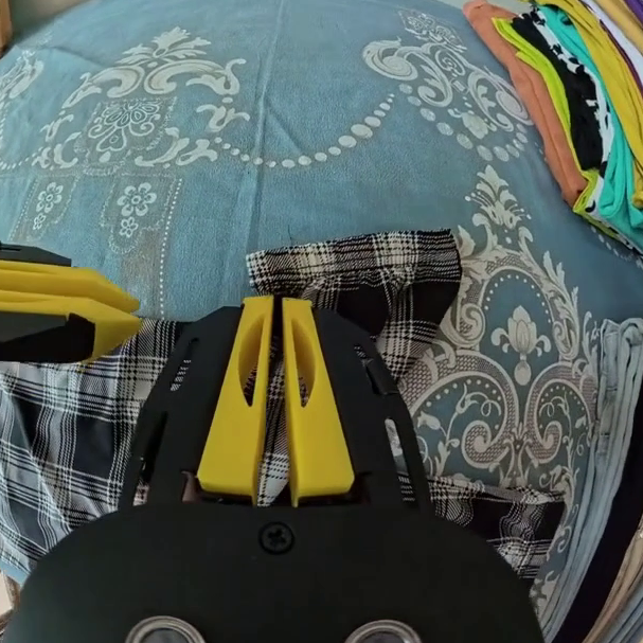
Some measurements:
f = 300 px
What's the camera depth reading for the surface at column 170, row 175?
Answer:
265 mm.
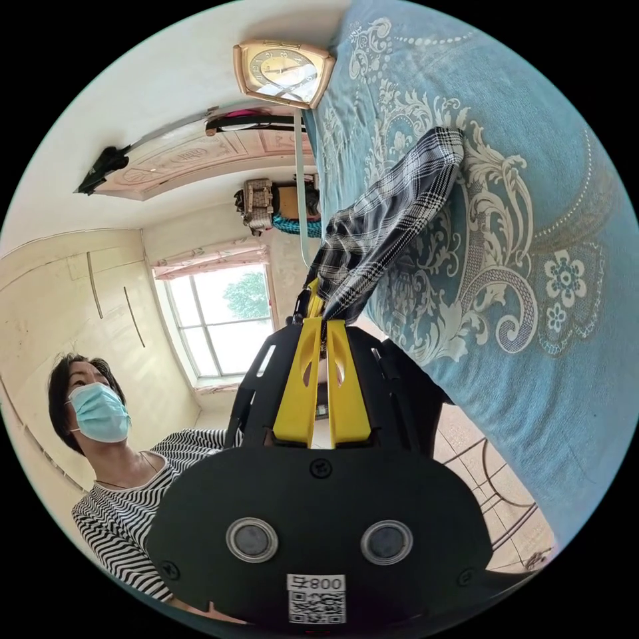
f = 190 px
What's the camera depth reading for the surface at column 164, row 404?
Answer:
2955 mm.
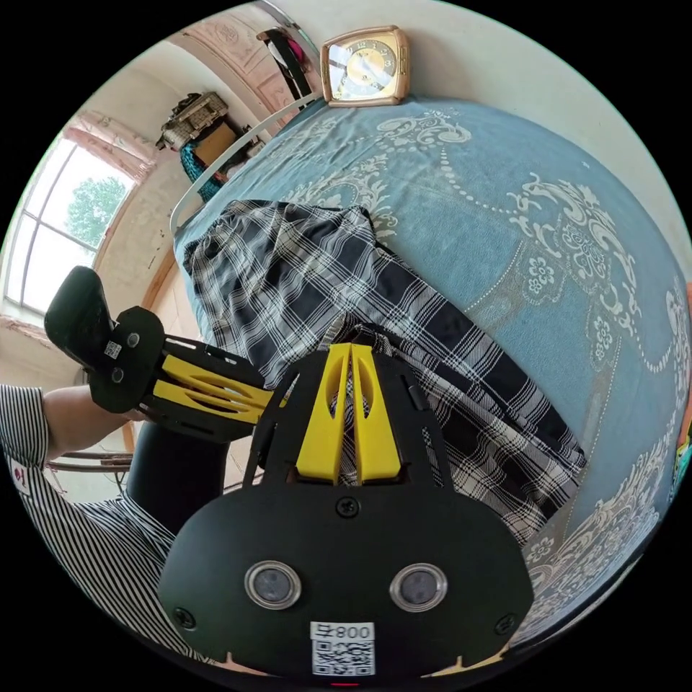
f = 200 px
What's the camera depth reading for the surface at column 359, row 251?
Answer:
277 mm.
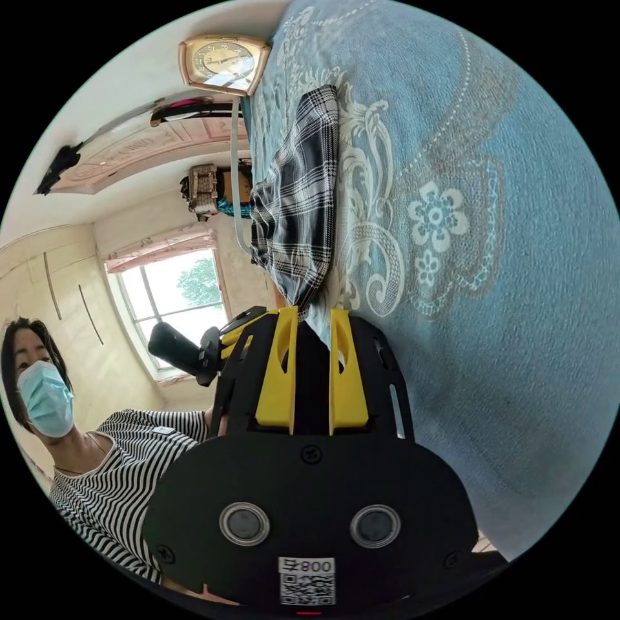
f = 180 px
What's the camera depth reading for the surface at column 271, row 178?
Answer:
368 mm.
